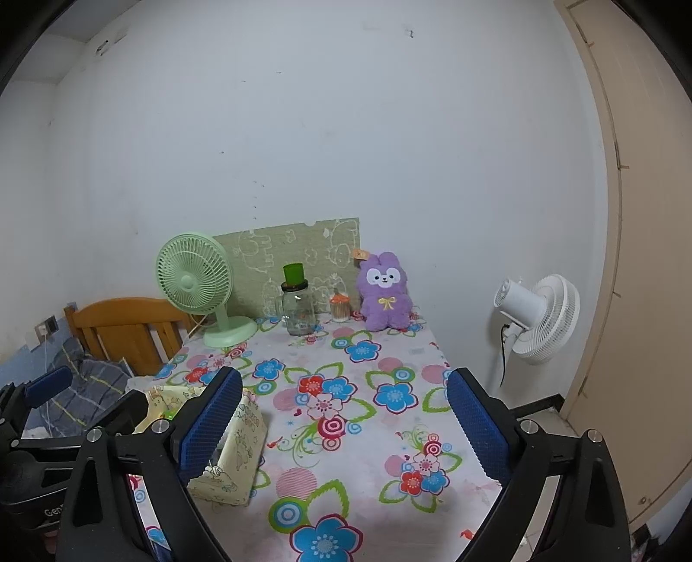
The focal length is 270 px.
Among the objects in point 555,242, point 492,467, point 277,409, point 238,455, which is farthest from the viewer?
point 555,242

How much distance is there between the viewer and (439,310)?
849mm

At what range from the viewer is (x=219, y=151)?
0.67 meters

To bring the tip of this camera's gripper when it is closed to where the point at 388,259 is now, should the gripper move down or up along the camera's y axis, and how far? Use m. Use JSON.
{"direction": "up", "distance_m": 0.143}

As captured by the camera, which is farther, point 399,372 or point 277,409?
point 399,372

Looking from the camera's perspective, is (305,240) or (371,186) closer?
(371,186)

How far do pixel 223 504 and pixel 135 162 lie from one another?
1.04 metres

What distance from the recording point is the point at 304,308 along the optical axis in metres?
0.70

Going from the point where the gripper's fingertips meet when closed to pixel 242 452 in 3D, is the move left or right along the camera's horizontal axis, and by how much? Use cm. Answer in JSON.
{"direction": "left", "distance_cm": 13.4}

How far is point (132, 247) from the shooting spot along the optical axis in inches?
29.97

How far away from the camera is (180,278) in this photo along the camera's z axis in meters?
0.56

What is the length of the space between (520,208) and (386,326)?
2.012 feet

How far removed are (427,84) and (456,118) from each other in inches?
5.40

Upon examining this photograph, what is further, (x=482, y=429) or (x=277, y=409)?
(x=277, y=409)

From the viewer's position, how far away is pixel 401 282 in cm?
71.5

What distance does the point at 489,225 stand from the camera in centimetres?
74.7

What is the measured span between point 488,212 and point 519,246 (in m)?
0.18

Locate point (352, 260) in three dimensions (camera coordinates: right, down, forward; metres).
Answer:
(0.027, -0.106, 0.797)

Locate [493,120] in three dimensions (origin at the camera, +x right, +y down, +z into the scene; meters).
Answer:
(0.478, -0.562, 0.615)

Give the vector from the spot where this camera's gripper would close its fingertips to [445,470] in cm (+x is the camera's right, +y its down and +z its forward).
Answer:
(14.0, 20.6, 16.6)

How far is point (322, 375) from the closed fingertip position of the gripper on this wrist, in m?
0.43

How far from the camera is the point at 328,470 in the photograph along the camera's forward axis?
0.32m

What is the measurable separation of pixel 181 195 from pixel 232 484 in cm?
82.9

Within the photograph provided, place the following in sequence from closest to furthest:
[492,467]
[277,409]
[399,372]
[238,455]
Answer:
1. [492,467]
2. [238,455]
3. [277,409]
4. [399,372]

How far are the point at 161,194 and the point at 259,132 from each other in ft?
1.31

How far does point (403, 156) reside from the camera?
681 mm

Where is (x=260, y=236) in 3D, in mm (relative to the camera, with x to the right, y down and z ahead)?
(-254, -183, 770)
